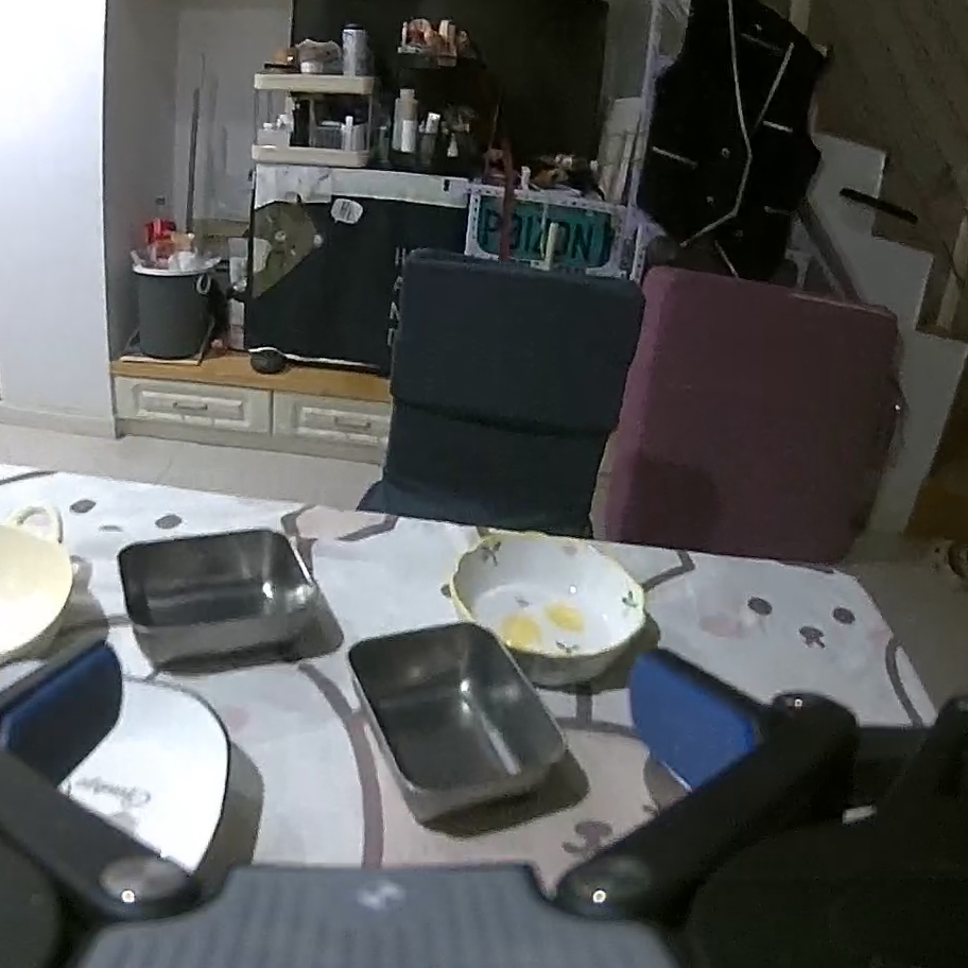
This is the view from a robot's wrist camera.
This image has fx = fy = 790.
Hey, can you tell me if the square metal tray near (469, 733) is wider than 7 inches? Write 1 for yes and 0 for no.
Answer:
0
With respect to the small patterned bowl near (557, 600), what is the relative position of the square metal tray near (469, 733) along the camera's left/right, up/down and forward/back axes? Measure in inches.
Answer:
left by 3.4 inches; down by 2.7 inches; back by 5.1 inches
